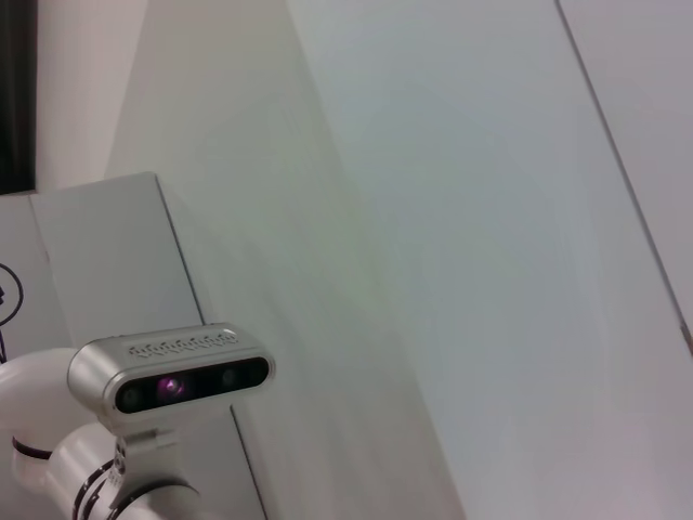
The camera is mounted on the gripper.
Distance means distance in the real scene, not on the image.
### Distance of the spot at [443, 176] relative to the spot at [114, 124]?
roughly 1.50 m

### 0.46 m — is the spot at [348, 397] closer than that to the camera?
no

### How far apart, point to point, are the spot at [348, 397] and the spot at [21, 122]?
roughly 2.37 m

### how far away is the spot at [114, 124] from the camera in this shot
roughly 1.90 m

### Which of the spot at [271, 166] or the spot at [47, 85] is the shorter distance from the camera?
the spot at [271, 166]

### Estimate depth: the spot at [247, 418].
roughly 1.53 m

### For this image, determine the depth of the spot at [443, 176].
roughly 0.66 m

### Find the depth of the spot at [21, 122].
roughly 2.82 m

